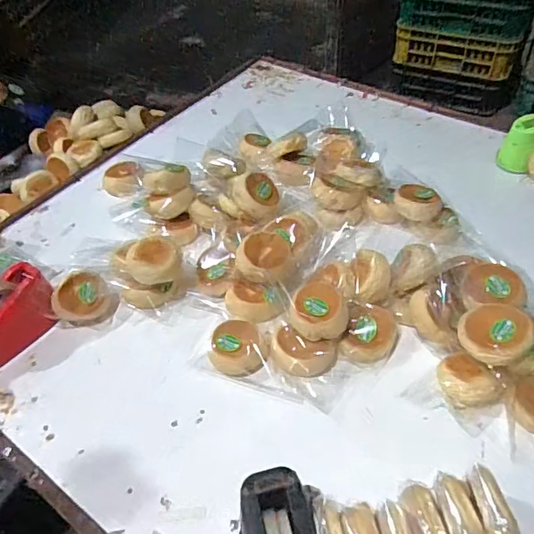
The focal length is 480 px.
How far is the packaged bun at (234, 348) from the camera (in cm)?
75.2
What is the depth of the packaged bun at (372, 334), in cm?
75.3
